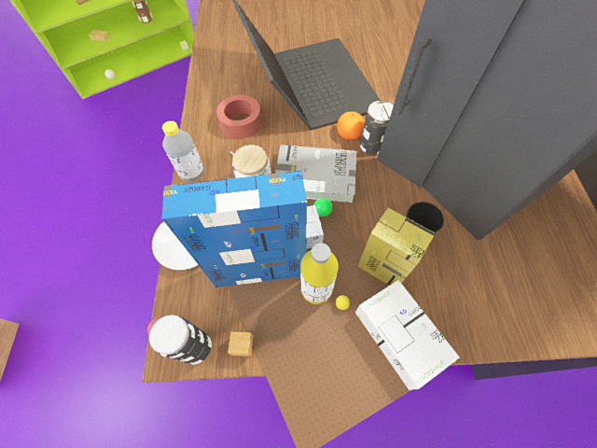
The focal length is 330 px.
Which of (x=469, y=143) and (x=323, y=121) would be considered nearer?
(x=469, y=143)

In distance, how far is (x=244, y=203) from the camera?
445 millimetres

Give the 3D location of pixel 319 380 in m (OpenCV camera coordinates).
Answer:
(0.039, 0.291, 0.620)

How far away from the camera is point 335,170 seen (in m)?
0.801

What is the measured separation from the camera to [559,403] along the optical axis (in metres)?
1.327

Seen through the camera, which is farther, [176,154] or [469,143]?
[176,154]

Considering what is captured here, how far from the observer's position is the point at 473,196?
69.3 cm

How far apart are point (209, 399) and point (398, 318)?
106.5 cm

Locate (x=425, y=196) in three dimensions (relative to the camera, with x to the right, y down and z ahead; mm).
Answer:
(308, -66, 806)

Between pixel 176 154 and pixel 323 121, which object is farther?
pixel 323 121

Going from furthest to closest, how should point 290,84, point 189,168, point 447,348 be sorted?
point 290,84, point 189,168, point 447,348

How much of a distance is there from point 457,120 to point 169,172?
1.631 m

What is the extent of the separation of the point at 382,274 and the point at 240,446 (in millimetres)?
1035

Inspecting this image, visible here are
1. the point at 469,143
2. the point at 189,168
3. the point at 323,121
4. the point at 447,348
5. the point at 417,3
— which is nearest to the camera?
the point at 447,348

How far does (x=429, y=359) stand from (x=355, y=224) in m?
0.319

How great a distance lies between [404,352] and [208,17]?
1210 mm

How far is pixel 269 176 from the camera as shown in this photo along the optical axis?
46.5cm

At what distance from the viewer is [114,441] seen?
128.9 cm

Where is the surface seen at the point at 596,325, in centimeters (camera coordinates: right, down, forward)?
(59.0, 20.1, 66.1)

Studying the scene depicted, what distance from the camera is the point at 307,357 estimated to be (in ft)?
2.098

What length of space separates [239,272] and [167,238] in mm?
220

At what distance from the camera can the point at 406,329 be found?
1.978ft

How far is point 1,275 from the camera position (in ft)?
5.289
